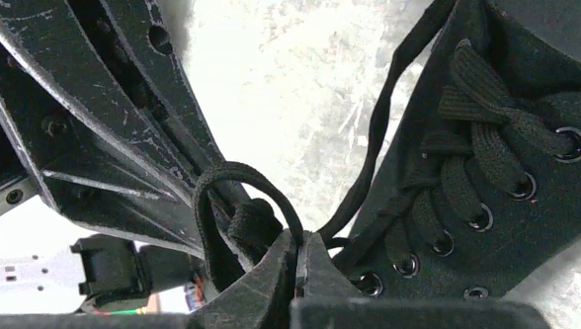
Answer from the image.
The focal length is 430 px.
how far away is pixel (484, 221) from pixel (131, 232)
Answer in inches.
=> Close to 4.7 inches.
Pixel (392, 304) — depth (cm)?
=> 3.4 centimetres.
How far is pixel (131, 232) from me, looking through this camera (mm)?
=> Close to 158 millimetres.
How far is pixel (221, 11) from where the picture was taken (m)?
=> Roughly 0.396 metres from the viewpoint.
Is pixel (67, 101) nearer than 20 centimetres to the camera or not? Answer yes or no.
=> yes
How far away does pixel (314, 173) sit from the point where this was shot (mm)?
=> It's 296 millimetres away.
